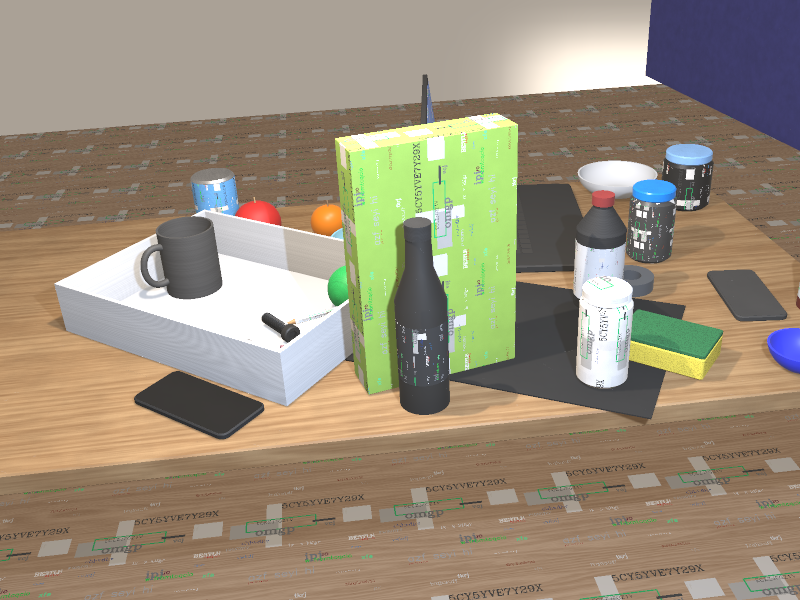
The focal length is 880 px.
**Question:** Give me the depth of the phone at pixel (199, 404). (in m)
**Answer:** approximately 1.05 m

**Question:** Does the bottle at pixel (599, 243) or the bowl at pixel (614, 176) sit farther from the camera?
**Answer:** the bowl

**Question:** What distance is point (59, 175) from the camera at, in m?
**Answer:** approximately 4.75 m

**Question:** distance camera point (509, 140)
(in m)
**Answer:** approximately 0.99 m

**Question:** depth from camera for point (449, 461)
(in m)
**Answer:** approximately 2.42 m

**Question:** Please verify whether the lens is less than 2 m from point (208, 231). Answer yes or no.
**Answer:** yes

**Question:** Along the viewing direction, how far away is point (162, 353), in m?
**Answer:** approximately 1.15 m

